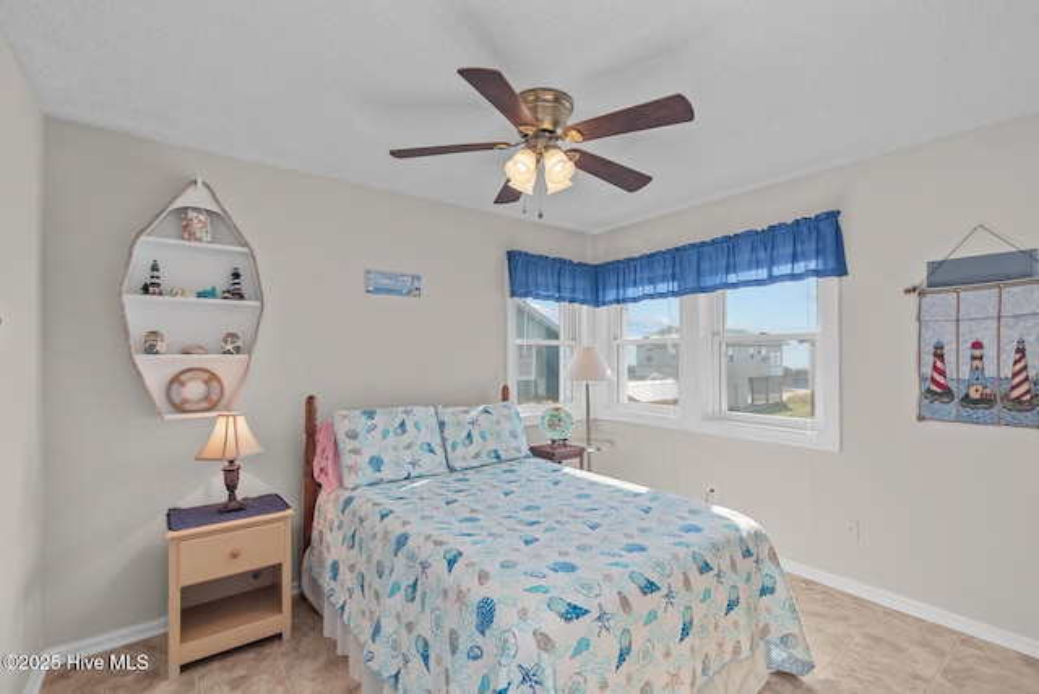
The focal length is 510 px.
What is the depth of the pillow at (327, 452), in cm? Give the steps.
Edges: (320, 422), (330, 493)
True size ≈ 39.6 cm
Apparent size = √((330 − 320)² + (493 − 422)²) = 72 px
Distance = focal length × true size / apparent size = 510 × 39.6 / 72 = 280.5 cm
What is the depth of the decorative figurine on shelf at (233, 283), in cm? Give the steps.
Edges: (233, 266), (233, 300)
True size ≈ 18.2 cm
Apparent size = 300 − 266 = 34 px
Distance = focal length × true size / apparent size = 510 × 18.2 / 34 = 273.0 cm
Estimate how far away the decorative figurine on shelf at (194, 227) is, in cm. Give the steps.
Edges: (196, 208), (196, 242)
True size ≈ 17.9 cm
Apparent size = 242 − 208 = 34 px
Distance = focal length × true size / apparent size = 510 × 17.9 / 34 = 268.5 cm
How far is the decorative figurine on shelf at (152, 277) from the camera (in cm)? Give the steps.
Edges: (152, 260), (156, 295)
True size ≈ 17.8 cm
Apparent size = √((156 − 152)² + (295 − 260)²) = 35 px
Distance = focal length × true size / apparent size = 510 × 17.8 / 35 = 259.4 cm
